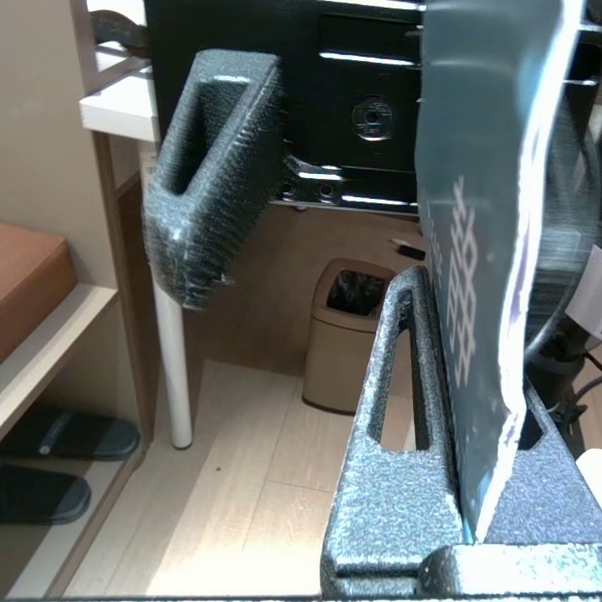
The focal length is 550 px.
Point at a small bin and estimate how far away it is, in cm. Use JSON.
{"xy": [354, 281], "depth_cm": 115.2}
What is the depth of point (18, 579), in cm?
81.8
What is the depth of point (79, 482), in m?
0.928
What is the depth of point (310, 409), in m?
1.252
